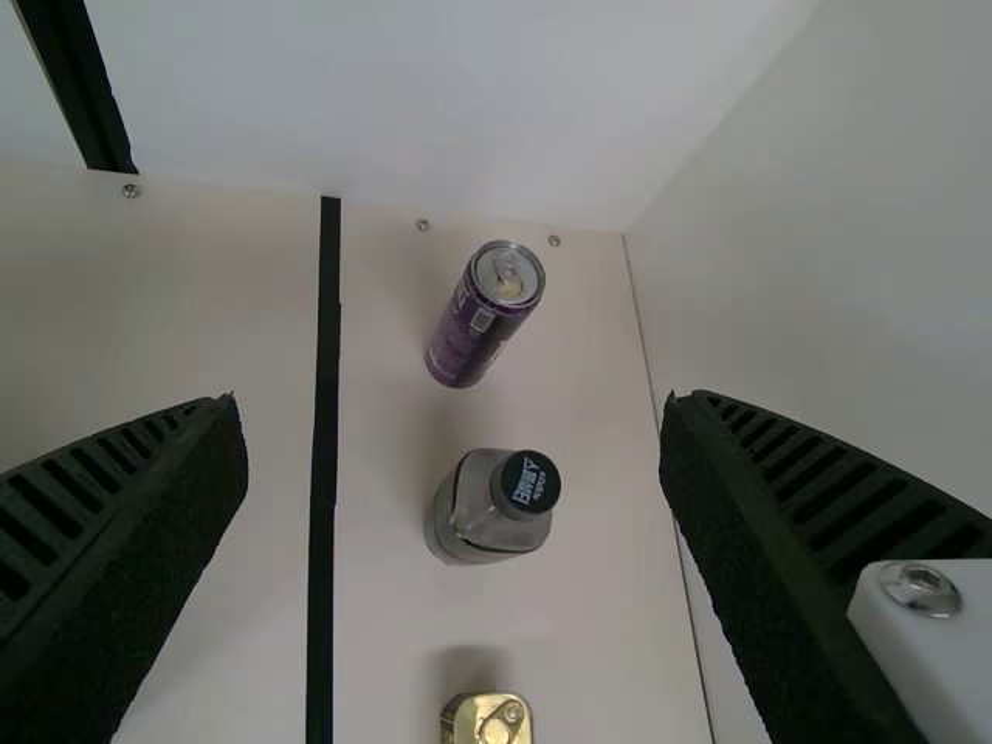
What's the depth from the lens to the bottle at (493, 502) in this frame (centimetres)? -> Around 35.7 cm
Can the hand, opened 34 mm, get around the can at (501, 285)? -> No
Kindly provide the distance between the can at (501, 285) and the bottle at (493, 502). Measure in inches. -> Around 5.9 in
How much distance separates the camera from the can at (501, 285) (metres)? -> Around 0.420 m
